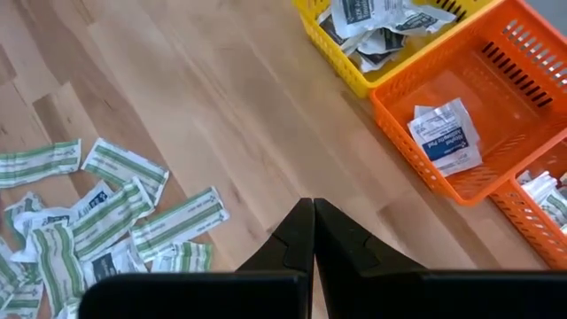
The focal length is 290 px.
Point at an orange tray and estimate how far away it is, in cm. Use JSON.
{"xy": [494, 66], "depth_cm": 27.5}
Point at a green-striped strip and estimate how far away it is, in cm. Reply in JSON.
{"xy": [101, 150], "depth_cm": 28.4}
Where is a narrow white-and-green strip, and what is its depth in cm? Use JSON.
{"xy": [27, 167], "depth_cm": 28.5}
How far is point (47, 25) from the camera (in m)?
0.321
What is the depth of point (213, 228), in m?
0.264
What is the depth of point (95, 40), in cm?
31.4
